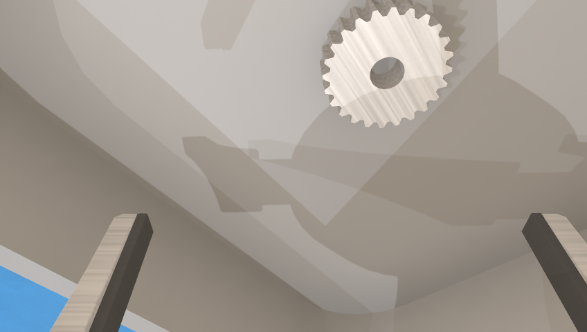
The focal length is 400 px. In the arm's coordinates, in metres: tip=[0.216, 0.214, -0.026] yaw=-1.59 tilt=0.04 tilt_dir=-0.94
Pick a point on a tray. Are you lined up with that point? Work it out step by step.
Tray: at (291, 168)
Spot straight below the gripper: (323, 130)
Offset right in the image ≈ -0.011 m
Offset up in the image ≈ -0.015 m
Image right, in the arm's axes = (cos(yaw), sin(yaw)) = (cos(-1.59), sin(-1.59)) = (-0.019, -1.000)
Image up, in the arm's axes = (-sin(yaw), cos(yaw)) = (1.000, -0.019)
Move = offset right · image right + offset up · image up = -0.011 · (-0.019, -1.000) + (-0.015) · (1.000, -0.019) = (-0.015, 0.011) m
Goal = tip + move = (0.216, 0.214) + (-0.015, 0.011) = (0.201, 0.225) m
Length of the move = √((-0.015)² + 0.011²) = 0.019 m
Lined up (within 0.02 m)? 0.019 < 0.02, so yes
